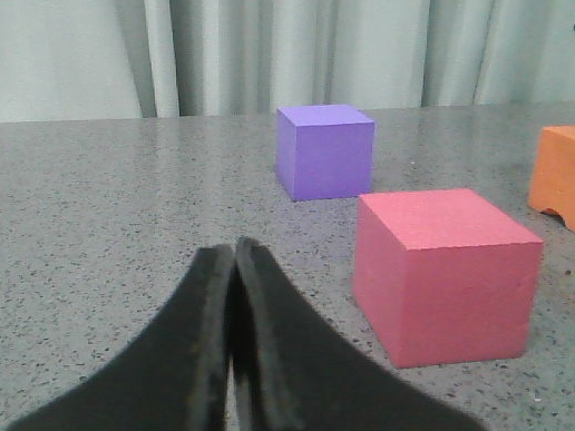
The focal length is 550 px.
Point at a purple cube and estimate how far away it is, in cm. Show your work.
Pixel: (325, 152)
Edge pixels: (276, 152), (372, 152)
Span in the image = 372 - 276 = 96 px
Physical span ≈ 7.7 cm
Distance from the camera = focal length · physical span / span in the image = 550 · 7.7 / 96 = 44.1 cm
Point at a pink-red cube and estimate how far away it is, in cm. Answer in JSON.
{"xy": [445, 273], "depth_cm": 22.8}
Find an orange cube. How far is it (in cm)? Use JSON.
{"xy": [562, 177], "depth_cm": 36.8}
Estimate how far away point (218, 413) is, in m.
0.07
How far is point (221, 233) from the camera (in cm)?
36.5
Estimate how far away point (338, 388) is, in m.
0.07
